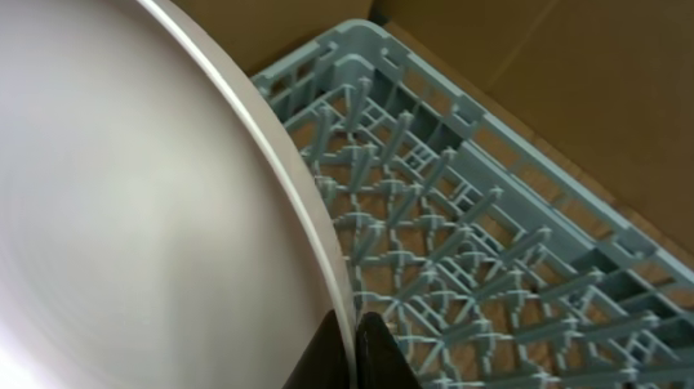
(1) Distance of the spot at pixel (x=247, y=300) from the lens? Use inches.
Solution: 4.5in
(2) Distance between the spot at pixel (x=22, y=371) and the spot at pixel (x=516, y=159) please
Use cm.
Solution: 38.3cm
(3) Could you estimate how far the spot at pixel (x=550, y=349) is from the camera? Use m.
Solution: 0.392m
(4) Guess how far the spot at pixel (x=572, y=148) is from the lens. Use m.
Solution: 0.508m
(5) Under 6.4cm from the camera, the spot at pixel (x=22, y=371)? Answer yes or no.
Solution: no
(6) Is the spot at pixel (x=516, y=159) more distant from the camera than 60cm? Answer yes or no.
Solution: no
